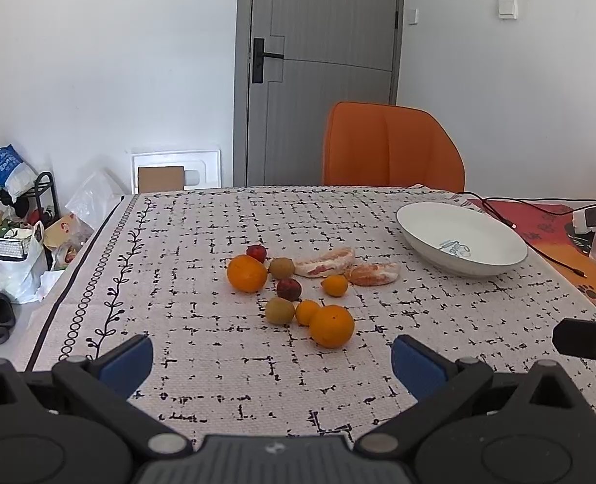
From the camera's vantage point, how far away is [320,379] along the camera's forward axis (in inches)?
10.90

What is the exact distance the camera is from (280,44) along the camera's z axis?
1621mm

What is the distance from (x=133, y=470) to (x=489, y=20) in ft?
5.160

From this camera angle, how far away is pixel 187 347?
0.292 metres

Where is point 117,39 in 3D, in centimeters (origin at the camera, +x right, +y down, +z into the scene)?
(-87.0, -101.1, 141.6)

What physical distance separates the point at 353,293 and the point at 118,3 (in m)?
1.809

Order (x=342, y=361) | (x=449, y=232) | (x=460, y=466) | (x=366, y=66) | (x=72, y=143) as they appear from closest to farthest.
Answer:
(x=460, y=466) < (x=342, y=361) < (x=449, y=232) < (x=72, y=143) < (x=366, y=66)

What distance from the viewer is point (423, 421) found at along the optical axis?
0.064 m

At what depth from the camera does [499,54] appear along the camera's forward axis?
1072mm

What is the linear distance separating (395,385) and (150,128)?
5.776 feet

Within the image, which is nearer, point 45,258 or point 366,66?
point 45,258

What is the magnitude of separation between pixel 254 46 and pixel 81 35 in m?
0.893

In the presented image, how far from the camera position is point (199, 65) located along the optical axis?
1.587 m

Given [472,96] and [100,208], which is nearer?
[472,96]

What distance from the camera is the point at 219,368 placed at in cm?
27.6

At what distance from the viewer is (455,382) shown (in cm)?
8.1

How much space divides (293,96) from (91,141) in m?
1.078

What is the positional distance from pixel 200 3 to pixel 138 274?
1.633 metres

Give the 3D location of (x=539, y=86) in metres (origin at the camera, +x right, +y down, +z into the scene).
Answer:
(0.814, -0.520, 0.927)

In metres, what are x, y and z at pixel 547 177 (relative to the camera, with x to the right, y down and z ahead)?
(0.820, -0.213, 0.967)

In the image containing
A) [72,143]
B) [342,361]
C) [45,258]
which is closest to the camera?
[342,361]

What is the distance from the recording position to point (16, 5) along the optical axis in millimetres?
1133
